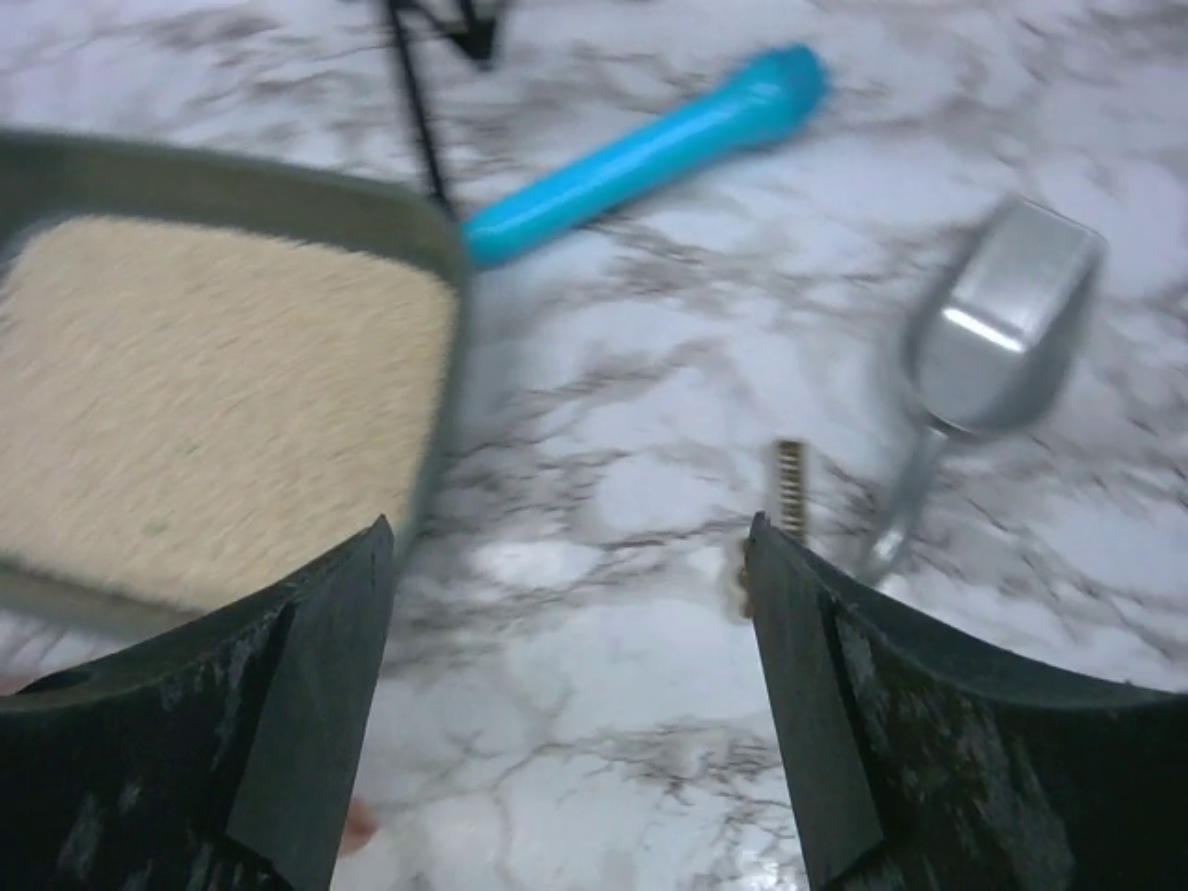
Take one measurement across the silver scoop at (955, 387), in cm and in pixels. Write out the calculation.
True span ≈ 7.6 cm
Edges: (900, 342), (1010, 433)
Span in pixels = √((1010 - 900)² + (433 - 342)²) = 143 px
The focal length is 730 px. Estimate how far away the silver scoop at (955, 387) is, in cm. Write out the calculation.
Distance from the camera = focal length × true span / span in pixels = 730 × 7.6 / 143 = 38.8 cm
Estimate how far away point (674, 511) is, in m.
0.395
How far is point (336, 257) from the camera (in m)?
0.440
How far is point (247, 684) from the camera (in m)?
0.087
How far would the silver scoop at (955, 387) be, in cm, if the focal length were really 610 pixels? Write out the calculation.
Distance from the camera = focal length × true span / span in pixels = 610 × 7.6 / 143 = 32.4 cm
